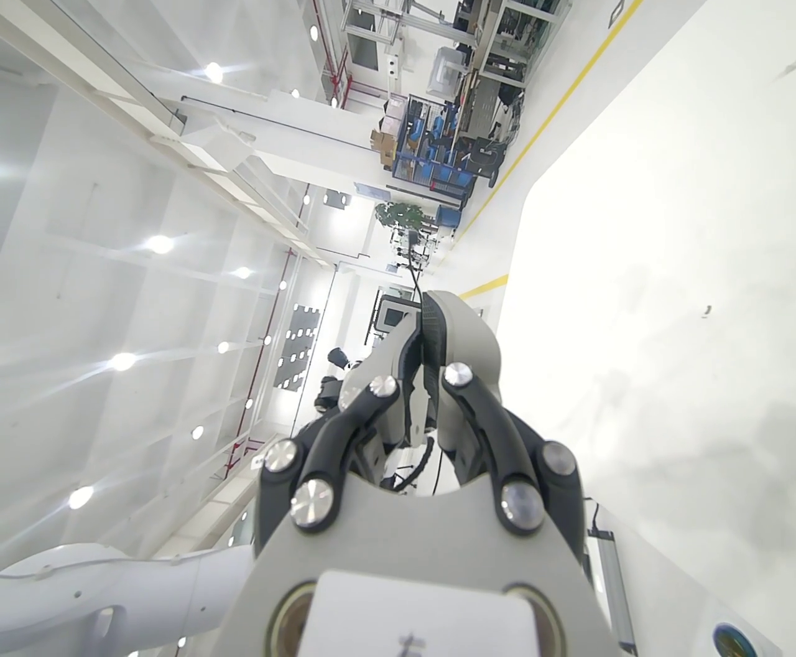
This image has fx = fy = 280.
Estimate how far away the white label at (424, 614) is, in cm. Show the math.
Actual size ≈ 3.5 cm
Edges: (309, 614), (532, 614)
Size in the image = 532 − 309 = 223 px
Depth = focal length × actual size / size in the image = 280 × 3.5 / 223 = 4.4 cm
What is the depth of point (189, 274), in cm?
473.1
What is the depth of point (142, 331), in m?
4.137
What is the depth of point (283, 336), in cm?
721.4
